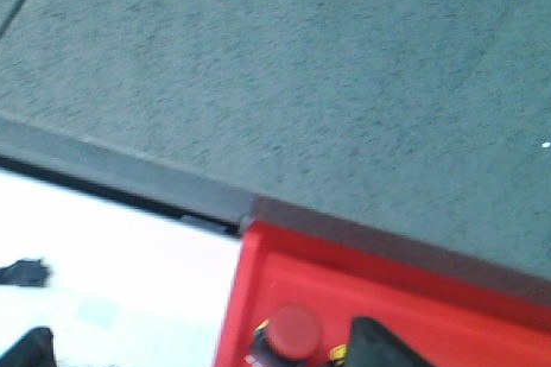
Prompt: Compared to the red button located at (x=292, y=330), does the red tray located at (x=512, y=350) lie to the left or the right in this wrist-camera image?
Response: right

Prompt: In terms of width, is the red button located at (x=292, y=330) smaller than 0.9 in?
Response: no

